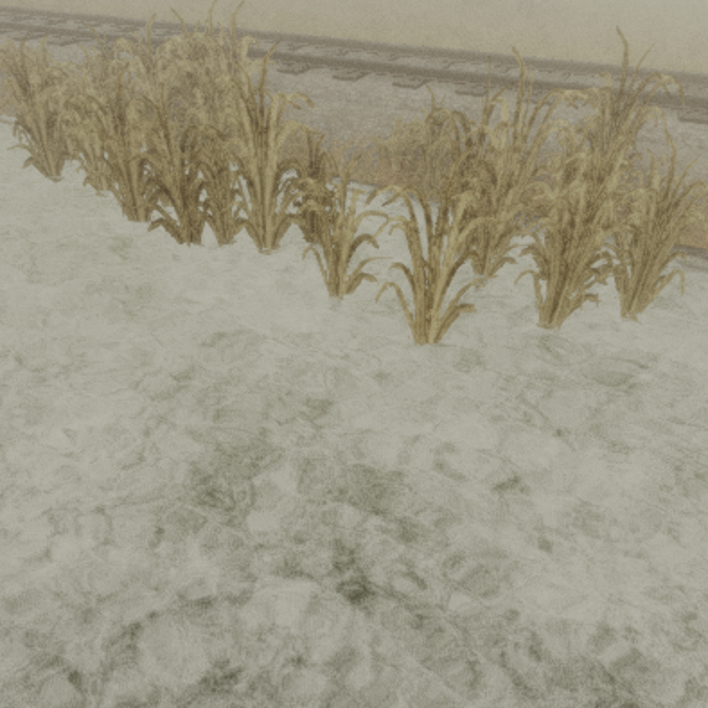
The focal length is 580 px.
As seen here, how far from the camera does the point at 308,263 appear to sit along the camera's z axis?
6385 millimetres

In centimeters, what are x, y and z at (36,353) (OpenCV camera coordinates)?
(-277, 0, 491)

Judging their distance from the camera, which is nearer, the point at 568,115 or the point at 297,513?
the point at 297,513

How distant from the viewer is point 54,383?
459cm

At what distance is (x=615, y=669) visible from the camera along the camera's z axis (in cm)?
294

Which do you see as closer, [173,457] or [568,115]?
[173,457]

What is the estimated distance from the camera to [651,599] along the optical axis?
3.28 m

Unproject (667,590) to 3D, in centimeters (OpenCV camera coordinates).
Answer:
(180, 137, 333)

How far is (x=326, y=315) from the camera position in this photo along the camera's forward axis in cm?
558

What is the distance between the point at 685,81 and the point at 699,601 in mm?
8727

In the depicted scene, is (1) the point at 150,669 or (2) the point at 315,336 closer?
(1) the point at 150,669

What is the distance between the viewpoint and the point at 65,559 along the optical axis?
130 inches

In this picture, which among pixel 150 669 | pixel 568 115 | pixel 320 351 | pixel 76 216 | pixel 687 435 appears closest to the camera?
pixel 150 669

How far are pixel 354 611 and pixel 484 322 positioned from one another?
3198mm

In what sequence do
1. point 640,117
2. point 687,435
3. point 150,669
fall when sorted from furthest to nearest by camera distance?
point 640,117 > point 687,435 > point 150,669

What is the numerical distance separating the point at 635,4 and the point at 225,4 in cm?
1292

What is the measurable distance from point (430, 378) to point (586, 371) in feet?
4.44

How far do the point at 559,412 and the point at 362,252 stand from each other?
120 inches

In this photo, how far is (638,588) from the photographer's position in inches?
131

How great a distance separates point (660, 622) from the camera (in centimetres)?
317

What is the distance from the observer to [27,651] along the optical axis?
9.34 feet

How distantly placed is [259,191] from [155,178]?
1045 mm

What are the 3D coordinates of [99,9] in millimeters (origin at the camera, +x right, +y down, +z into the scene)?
(-6718, -9013, 15281)
